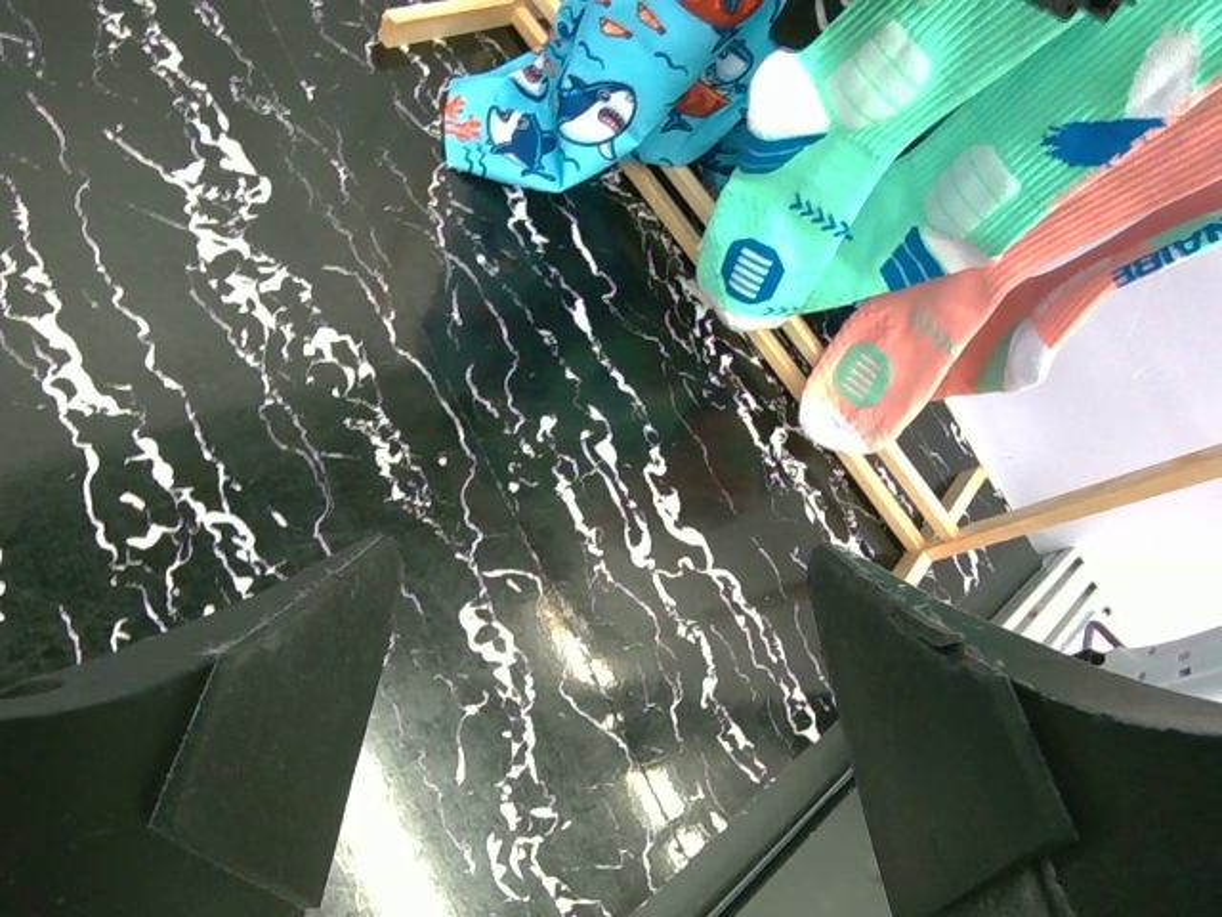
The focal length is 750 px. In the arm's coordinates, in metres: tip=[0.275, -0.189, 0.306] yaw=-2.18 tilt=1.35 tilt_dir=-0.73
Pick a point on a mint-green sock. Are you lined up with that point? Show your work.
Mint-green sock: pixel (898, 172)
Where the gripper would land if it went straight down: (323, 718)
Error right in the image: about 0.258 m
Error up in the image: about 0.330 m
Image right, in the arm's axes = (cos(yaw), sin(yaw)) = (cos(-2.18), sin(-2.18)) = (-0.572, -0.820)
Image up, in the arm's axes = (-sin(yaw), cos(yaw)) = (0.820, -0.572)
Move = error right * image right + error up * image up = 0.258 * (-0.572, -0.820) + 0.330 * (0.820, -0.572) = (0.123, -0.400) m
Goal = tip + move = (0.275, -0.189) + (0.123, -0.400) = (0.398, -0.589) m
Distance to move = sqrt(0.123^2 + (-0.400)^2) = 0.418 m
Lined up (within 0.02 m)? 0.418 >= 0.02, so no
